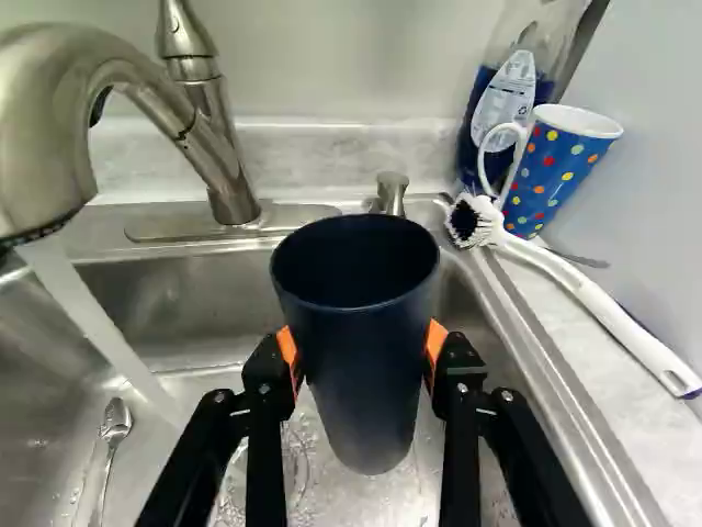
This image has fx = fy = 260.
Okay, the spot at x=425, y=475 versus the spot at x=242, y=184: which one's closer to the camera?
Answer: spot at x=242, y=184
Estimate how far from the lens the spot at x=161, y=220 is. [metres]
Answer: 0.327
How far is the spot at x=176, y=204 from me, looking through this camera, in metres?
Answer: 0.353
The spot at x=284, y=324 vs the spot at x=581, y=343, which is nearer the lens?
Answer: spot at x=581, y=343
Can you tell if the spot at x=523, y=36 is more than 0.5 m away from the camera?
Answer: no
